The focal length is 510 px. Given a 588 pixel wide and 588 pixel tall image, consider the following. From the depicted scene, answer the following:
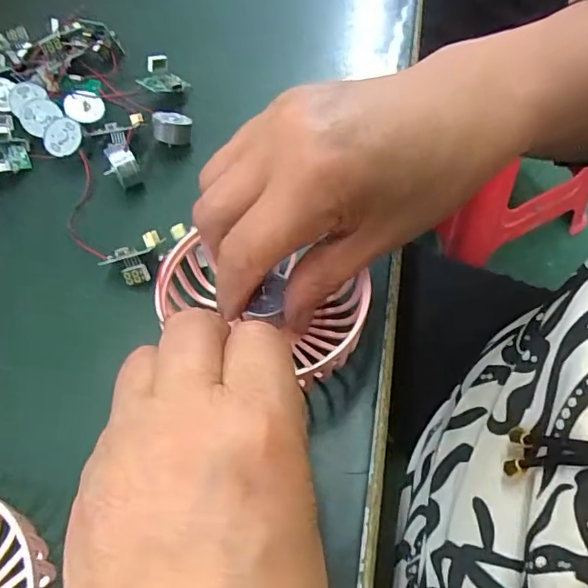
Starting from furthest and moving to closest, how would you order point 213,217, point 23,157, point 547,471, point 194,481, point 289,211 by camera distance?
point 23,157
point 547,471
point 213,217
point 289,211
point 194,481

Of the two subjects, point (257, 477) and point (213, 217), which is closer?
point (257, 477)

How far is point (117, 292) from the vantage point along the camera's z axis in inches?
10.33

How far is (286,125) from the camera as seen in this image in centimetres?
18.4

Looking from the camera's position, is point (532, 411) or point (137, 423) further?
point (532, 411)

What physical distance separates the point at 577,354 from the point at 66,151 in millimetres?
293

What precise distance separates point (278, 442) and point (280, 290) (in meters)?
0.10

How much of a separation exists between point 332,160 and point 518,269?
40.4 centimetres

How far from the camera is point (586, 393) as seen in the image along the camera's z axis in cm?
22.2

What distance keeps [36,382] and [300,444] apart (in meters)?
0.17

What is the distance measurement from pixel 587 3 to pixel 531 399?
0.679 feet

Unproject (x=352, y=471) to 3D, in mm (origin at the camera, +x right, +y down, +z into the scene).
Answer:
(24, 72, 209)

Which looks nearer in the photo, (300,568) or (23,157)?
(300,568)

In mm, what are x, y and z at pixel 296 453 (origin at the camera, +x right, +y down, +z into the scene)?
(1, 41, 132)

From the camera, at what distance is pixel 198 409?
0.14 meters

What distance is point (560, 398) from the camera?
237mm

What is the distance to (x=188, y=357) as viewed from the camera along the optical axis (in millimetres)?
149

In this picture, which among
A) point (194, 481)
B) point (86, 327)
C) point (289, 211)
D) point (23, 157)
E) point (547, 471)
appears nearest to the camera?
point (194, 481)

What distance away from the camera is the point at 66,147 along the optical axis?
301mm

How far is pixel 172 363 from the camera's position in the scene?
0.484 ft

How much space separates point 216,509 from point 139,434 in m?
0.03

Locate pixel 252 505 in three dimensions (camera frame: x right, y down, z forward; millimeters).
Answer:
(-10, 51, 123)

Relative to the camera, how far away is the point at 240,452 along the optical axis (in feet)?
0.42
